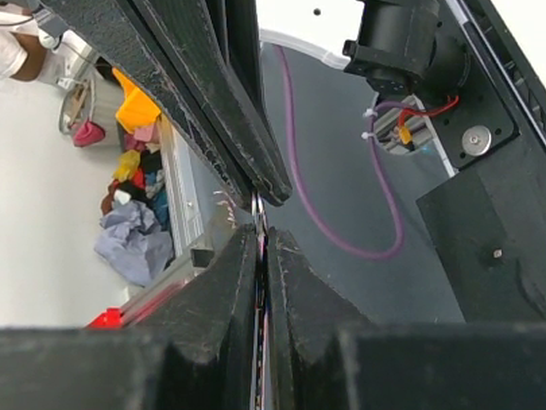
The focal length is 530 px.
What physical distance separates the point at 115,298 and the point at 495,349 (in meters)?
2.535

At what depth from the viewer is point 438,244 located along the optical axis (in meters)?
0.521

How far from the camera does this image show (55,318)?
7.298 feet

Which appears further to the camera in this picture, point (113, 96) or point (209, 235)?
point (113, 96)

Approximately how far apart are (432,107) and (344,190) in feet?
0.492

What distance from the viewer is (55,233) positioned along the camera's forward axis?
7.862ft

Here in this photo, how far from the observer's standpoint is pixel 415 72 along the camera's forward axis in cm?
43.6

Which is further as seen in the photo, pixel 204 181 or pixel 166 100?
pixel 204 181

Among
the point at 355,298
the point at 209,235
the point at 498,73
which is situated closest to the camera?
the point at 498,73

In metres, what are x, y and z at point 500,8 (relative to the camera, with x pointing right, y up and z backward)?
(0.223, 0.192, -0.505)

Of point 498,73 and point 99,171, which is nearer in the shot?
point 498,73

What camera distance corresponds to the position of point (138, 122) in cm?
100.9

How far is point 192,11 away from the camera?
12.0 centimetres

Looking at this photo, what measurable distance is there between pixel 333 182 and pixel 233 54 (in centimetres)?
49.4

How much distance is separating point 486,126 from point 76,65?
1.134 meters

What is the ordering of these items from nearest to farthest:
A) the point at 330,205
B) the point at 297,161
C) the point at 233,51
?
the point at 233,51, the point at 330,205, the point at 297,161

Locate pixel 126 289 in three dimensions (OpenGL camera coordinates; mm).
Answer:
(-679, -386, -2478)

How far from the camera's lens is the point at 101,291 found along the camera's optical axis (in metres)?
2.397

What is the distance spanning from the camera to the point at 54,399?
0.102 feet

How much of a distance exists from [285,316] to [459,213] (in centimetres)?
45.8

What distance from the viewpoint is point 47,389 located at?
0.103 feet

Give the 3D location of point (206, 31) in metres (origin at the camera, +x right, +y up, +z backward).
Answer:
(-0.016, 0.041, -0.123)

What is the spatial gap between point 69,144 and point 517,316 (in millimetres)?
2582
